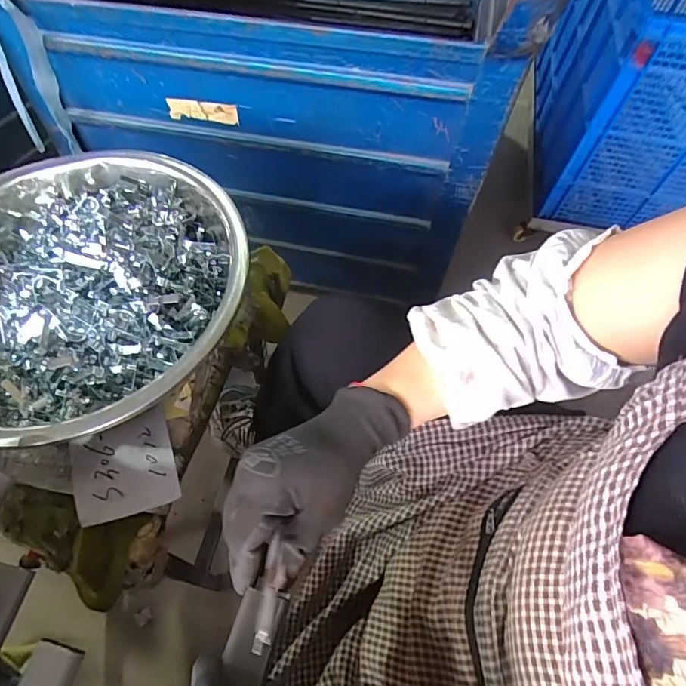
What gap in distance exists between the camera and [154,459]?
475mm

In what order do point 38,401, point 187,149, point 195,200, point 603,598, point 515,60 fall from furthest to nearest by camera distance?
point 187,149 > point 515,60 > point 195,200 > point 38,401 > point 603,598

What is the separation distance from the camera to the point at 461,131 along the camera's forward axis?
2.470 feet

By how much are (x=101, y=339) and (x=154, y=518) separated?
19.3cm

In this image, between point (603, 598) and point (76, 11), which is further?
point (76, 11)

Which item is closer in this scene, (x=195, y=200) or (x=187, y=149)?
(x=195, y=200)

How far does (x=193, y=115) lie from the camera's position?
805 millimetres

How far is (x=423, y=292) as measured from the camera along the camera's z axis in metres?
1.096

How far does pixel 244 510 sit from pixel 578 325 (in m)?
0.256

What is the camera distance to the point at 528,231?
1.476m

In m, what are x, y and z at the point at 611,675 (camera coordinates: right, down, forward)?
(0.104, 0.130, 0.187)

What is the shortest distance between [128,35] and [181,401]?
0.584 meters

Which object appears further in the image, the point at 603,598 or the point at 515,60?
the point at 515,60

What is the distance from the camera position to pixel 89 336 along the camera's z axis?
44.5cm

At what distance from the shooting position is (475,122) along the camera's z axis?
736 mm

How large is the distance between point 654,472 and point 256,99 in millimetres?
766

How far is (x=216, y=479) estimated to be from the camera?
1.036 m

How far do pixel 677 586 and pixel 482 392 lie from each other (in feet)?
0.634

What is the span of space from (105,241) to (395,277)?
71.2 cm

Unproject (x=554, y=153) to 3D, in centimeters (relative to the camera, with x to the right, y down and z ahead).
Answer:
(58.8, -53.2, 138.5)

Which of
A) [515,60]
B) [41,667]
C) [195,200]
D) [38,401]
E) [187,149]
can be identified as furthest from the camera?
[187,149]

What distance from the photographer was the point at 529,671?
285 mm

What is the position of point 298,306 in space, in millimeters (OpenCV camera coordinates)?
(-131, -101, 1318)
